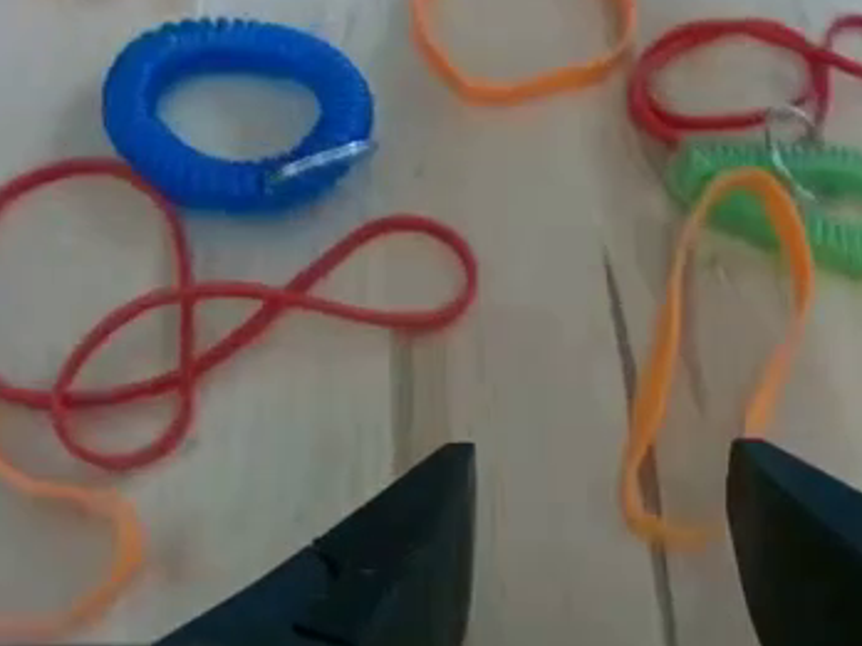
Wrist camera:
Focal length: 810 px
If this photo were printed across a two-page spread, which page would the blue coil seen at (187,48) be on, left or right?
Left.
Suppose the robot spins its wrist half a turn around the camera's viewing axis. Would the blue coil seen at (187,48) then appear right or left of the orange strip seen at (655,528)?
Right.
If this image were projected onto a see-through screen, is the orange strip seen at (655,528) on the left or right for viewers behind the screen?
Left.
Starting a slow downward pan at the top of the picture, which would a viewer see before the other: the orange strip seen at (655,528) or the blue coil seen at (187,48)?
The blue coil.
